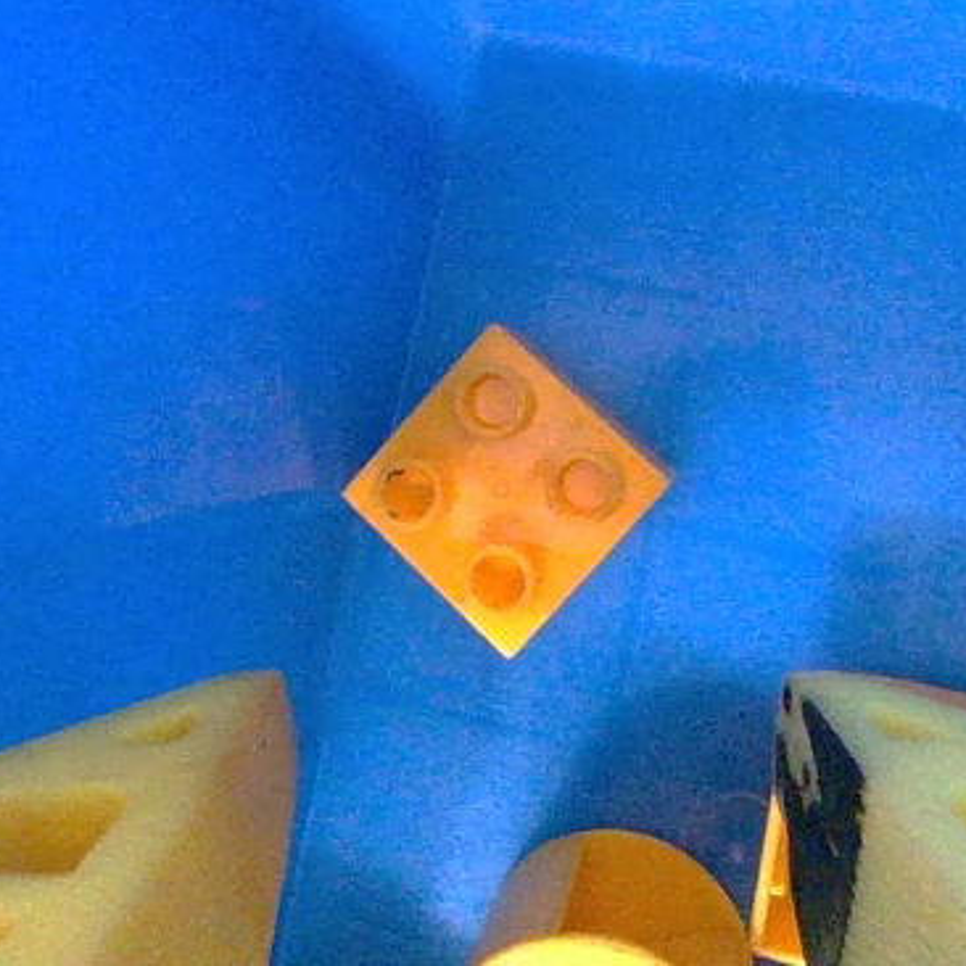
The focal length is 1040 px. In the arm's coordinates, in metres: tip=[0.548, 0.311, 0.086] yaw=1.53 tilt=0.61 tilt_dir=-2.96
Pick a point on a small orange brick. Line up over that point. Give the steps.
Small orange brick: pixel (508, 489)
Going straight down, the gripper lands at: (591, 631)
Offset right in the image ≈ -0.009 m
Offset up in the image ≈ 0.021 m
Image right, in the arm's axes = (cos(yaw), sin(yaw)) = (cos(1.53), sin(1.53)) = (0.041, 0.999)
Image up, in the arm's axes = (-sin(yaw), cos(yaw)) = (-0.999, 0.041)
Move = offset right * image right + offset up * image up = -0.009 * (0.041, 0.999) + 0.021 * (-0.999, 0.041) = (-0.021, -0.008) m
Goal = tip + move = (0.548, 0.311) + (-0.021, -0.008) = (0.527, 0.303) m
Distance to move = sqrt((-0.021)^2 + (-0.008)^2) = 0.022 m
Lined up to begin with (within 0.02 m)? 0.022 >= 0.02, so no
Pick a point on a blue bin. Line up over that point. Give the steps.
Blue bin: pixel (877, 80)
Going straight down, the gripper lands at: (591, 631)
Offset right in the image ≈ 0.041 m
Offset up in the image ≈ 0.075 m
Image right, in the arm's axes = (cos(yaw), sin(yaw)) = (cos(1.53), sin(1.53)) = (0.041, 0.999)
Image up, in the arm's axes = (-sin(yaw), cos(yaw)) = (-0.999, 0.041)
Move = offset right * image right + offset up * image up = 0.041 * (0.041, 0.999) + 0.075 * (-0.999, 0.041) = (-0.073, 0.044) m
Goal = tip + move = (0.548, 0.311) + (-0.073, 0.044) = (0.475, 0.355) m
Distance to move = sqrt((-0.073)^2 + 0.044^2) = 0.085 m
Lined up to begin with (within 0.02 m)? 0.085 >= 0.02, so no
